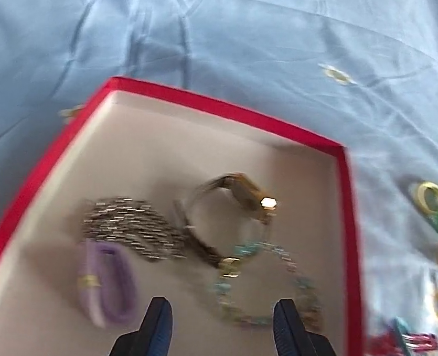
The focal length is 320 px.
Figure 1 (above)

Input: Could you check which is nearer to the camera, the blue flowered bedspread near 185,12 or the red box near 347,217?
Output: The red box
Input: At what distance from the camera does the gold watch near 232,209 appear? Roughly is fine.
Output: 0.23 metres
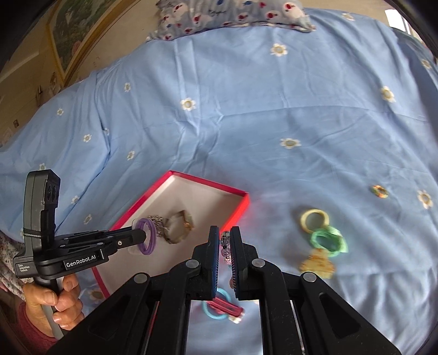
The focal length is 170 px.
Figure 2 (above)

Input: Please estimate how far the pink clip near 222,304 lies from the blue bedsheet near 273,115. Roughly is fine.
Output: 0.43 metres
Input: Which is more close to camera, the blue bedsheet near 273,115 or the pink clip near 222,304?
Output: The pink clip
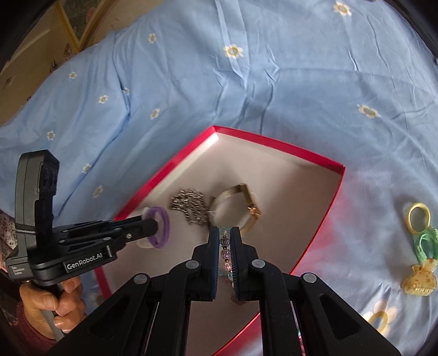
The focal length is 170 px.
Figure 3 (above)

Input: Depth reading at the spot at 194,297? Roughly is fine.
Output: 0.06 metres
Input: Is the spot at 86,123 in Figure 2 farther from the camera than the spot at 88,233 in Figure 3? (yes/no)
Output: Yes
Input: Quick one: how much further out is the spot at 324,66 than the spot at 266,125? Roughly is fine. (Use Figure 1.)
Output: 0.13 metres
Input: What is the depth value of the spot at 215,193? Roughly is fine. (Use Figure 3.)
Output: 0.21 metres
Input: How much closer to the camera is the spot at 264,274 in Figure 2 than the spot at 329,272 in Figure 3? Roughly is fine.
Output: 0.05 metres
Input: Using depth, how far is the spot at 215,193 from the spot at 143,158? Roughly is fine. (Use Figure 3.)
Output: 0.24 metres
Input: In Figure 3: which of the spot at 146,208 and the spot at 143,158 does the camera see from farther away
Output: The spot at 143,158
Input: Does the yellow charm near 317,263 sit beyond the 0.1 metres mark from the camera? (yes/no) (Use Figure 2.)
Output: Yes
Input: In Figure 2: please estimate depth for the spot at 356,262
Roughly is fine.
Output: 0.15 metres
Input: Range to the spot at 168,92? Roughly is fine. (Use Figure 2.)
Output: 0.47 metres
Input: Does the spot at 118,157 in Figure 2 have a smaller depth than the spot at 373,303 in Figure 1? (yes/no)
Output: No
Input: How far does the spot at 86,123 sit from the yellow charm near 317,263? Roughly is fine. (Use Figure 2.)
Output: 1.05 metres
